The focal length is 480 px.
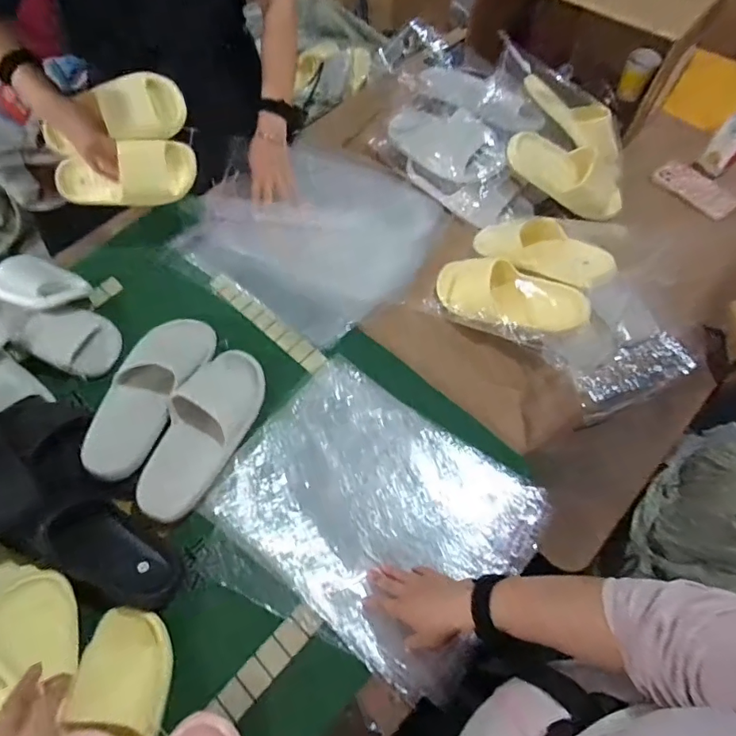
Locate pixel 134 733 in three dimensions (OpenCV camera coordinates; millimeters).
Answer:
(-265, 414, 540)

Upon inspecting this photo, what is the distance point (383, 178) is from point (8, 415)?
0.751 m

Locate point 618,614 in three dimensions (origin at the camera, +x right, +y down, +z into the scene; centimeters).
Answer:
(18.2, 17.9, 34.7)

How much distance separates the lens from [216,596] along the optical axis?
2.059ft

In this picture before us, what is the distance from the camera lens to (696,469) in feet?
2.157

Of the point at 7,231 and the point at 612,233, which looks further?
the point at 7,231

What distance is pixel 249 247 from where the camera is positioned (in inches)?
34.47

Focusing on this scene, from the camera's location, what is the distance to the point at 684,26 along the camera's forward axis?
32.40 inches

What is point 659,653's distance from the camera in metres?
0.320

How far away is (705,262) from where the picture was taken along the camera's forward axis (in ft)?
2.825

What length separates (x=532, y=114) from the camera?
0.843 metres

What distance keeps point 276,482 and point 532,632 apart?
0.387 m

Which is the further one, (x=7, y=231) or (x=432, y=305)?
(x=7, y=231)

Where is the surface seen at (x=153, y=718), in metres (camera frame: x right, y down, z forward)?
(-0.251, 0.409, 0.556)

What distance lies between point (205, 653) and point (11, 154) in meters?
1.228

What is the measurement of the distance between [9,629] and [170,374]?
350 millimetres

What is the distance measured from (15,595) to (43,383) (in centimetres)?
35.3

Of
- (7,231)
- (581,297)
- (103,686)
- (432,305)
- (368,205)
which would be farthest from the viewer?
(7,231)

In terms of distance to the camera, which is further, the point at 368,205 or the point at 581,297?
the point at 368,205

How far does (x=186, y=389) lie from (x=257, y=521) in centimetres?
21.6

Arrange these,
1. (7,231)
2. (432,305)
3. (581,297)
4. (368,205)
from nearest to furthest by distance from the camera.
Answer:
(581,297) → (432,305) → (368,205) → (7,231)

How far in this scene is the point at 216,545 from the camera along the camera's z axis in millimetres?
652

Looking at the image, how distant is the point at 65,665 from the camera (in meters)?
0.538
